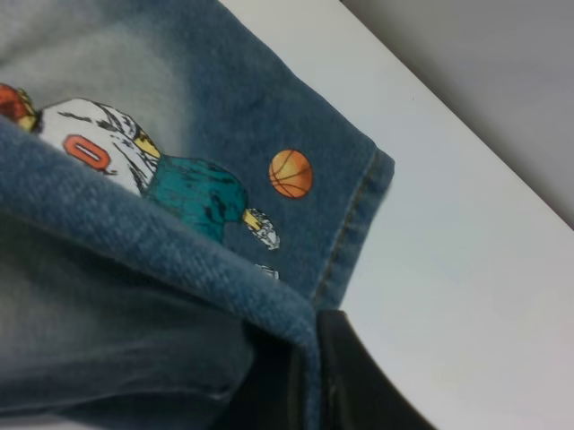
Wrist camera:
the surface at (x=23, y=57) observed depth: 24 cm.
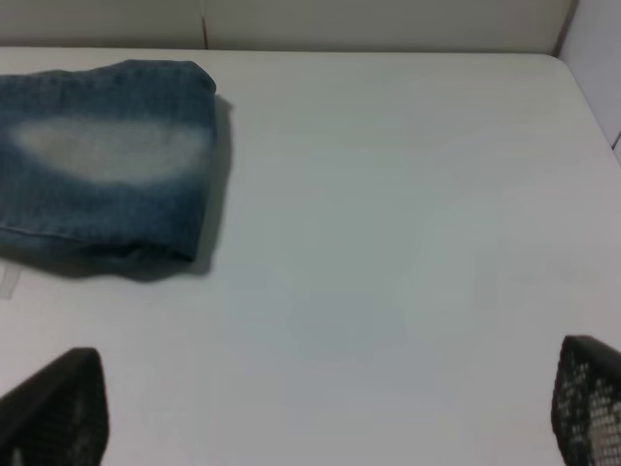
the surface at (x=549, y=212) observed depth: 53 cm.
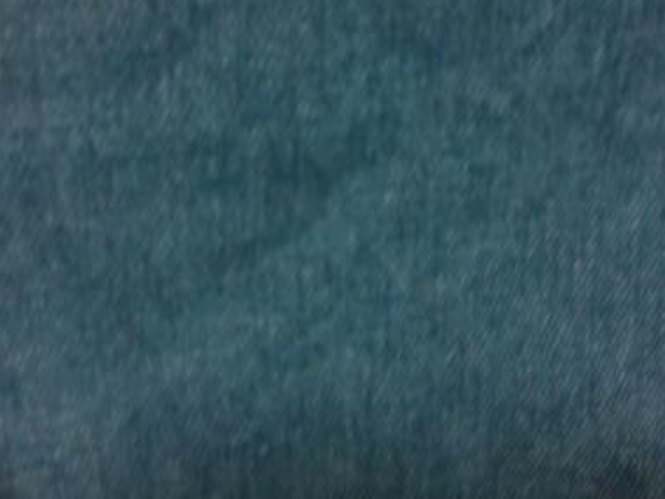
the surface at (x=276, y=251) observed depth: 14 cm.
